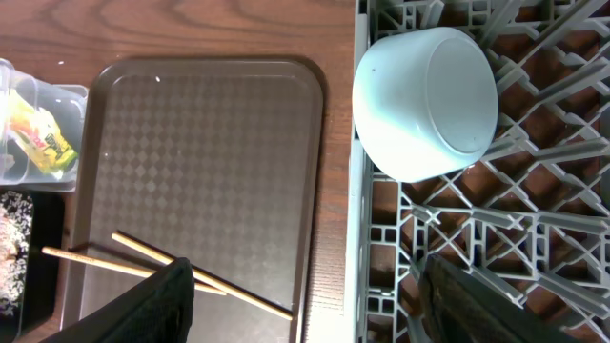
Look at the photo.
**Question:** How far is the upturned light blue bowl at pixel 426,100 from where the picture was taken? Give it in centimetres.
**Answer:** about 19.7 cm

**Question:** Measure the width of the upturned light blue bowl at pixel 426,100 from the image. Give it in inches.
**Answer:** about 4.3 in

